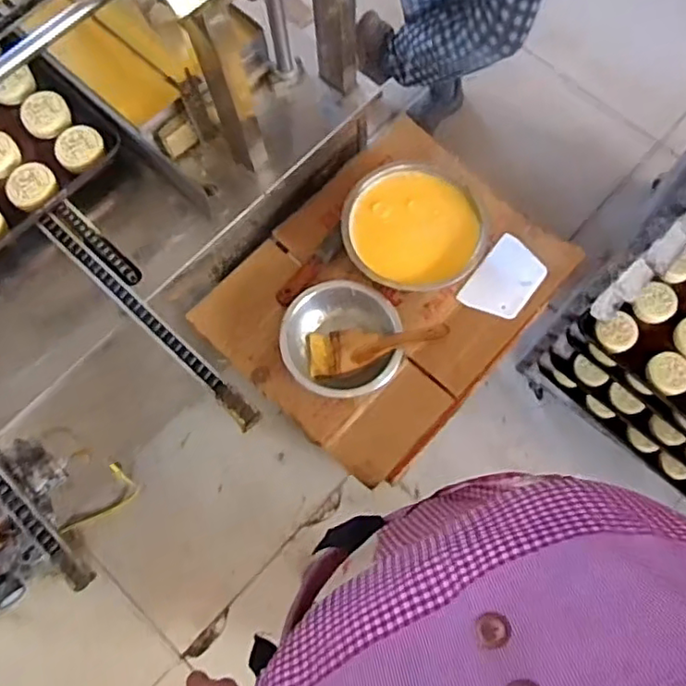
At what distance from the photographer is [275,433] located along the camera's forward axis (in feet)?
4.86

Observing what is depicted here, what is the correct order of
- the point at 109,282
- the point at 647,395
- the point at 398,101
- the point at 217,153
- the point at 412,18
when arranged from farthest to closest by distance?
the point at 398,101 → the point at 412,18 → the point at 647,395 → the point at 217,153 → the point at 109,282

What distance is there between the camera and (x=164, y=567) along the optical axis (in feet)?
4.65

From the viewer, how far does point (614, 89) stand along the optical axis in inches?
89.46

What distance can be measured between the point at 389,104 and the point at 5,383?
4.087 ft

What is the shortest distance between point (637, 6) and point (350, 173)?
1.66 meters

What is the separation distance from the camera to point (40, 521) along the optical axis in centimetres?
82.1

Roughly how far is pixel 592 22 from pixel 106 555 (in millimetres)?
2267

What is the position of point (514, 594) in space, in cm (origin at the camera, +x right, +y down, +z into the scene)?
(8.1, 11.9, 29.9)

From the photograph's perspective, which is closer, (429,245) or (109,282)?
(109,282)

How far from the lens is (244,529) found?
1450 mm

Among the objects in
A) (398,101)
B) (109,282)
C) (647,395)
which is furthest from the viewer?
(398,101)

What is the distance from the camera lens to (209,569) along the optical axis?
142.6cm

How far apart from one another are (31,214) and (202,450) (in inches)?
28.43

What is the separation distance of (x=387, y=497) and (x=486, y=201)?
2.295ft

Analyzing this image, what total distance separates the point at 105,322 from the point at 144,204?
0.735 ft

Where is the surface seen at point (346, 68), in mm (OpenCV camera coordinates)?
(5, -424, 976)

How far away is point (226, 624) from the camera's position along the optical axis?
4.550 ft

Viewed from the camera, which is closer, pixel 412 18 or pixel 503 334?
pixel 503 334

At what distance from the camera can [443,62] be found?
4.542 feet

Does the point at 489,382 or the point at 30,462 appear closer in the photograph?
the point at 30,462

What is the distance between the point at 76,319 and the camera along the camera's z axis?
1071 mm

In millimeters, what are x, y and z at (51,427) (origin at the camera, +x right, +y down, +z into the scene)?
(-497, 144, 1075)
